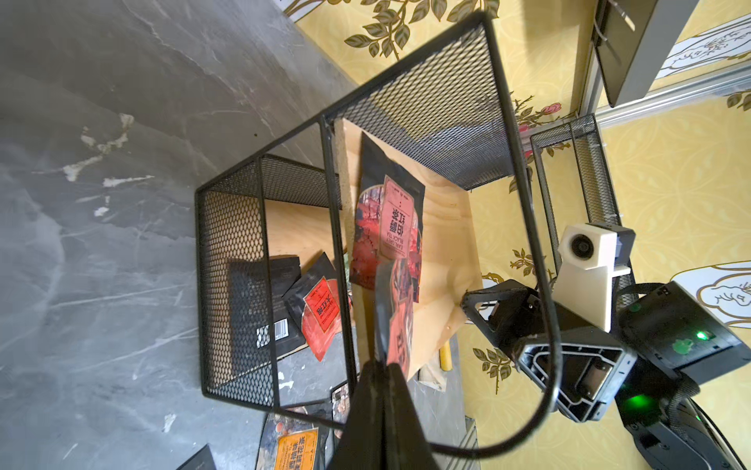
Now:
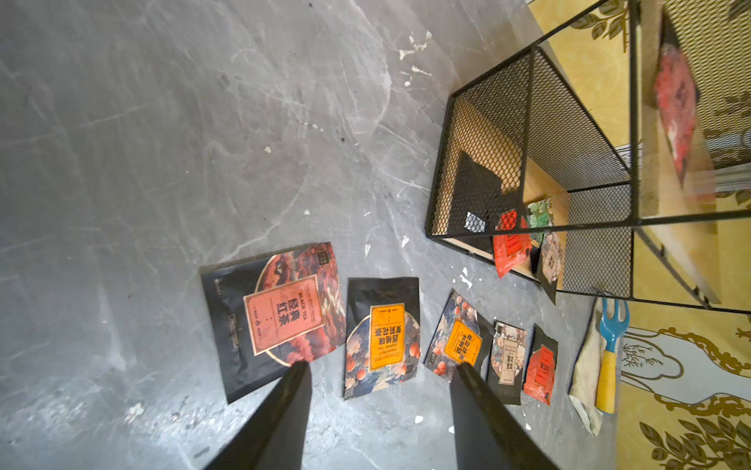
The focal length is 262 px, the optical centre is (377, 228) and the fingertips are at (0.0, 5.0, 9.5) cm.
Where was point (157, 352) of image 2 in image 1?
out of view
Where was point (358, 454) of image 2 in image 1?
out of view
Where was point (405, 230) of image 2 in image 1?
[165, 408]
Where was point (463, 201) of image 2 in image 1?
[246, 321]
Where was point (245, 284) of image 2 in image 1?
out of view
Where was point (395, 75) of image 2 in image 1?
[66, 212]
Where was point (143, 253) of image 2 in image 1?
out of view
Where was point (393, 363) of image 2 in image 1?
out of view
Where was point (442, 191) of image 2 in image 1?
[212, 326]
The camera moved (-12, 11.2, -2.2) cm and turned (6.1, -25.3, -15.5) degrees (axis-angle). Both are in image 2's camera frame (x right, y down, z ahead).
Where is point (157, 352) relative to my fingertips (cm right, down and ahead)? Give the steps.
Same point in image 1: out of view, so can't triangulate
Depth: about 15.1 cm
Right of the camera: about -12.7 cm
Down from the camera: about 6.7 cm
From the fingertips = (right, down, depth) - fingertips = (-12.7, 6.7, 15.1) - (0.0, 5.0, 9.5) = (-12.7, 1.7, 5.6) cm
Between the fingers? no
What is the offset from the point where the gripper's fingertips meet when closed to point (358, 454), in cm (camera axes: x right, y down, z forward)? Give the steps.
Same point in image 1: out of view, so can't triangulate
Depth: about 22.0 cm
Right of the camera: about -1.6 cm
Down from the camera: about 17.8 cm
From the fingertips = (right, down, depth) - fingertips = (-1.6, 17.8, 22.0) - (0.0, 5.0, 9.5) = (-1.6, 12.8, 12.5) cm
Between the fingers? no
